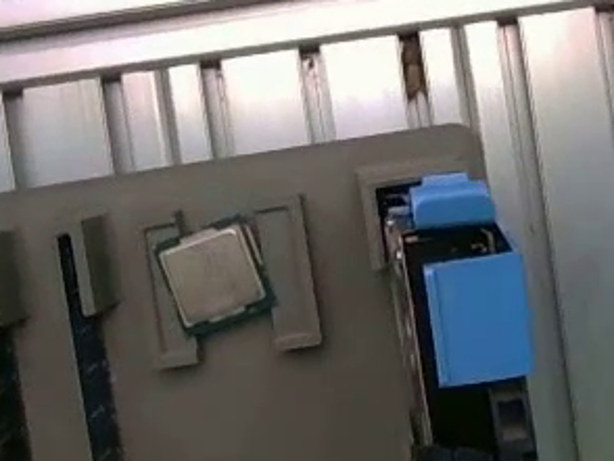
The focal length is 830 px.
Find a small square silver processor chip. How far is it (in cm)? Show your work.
Pixel: (209, 268)
Endpoints: (199, 232), (233, 320)
Span in the image = √((233 − 199)² + (320 − 232)²) = 94 px
Physical span ≈ 3.5 cm
Depth = focal length × physical span ÷ span in the image = 830 × 3.5 ÷ 94 = 30.9 cm
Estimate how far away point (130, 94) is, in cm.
32.9
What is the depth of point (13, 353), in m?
0.318
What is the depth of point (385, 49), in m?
0.331
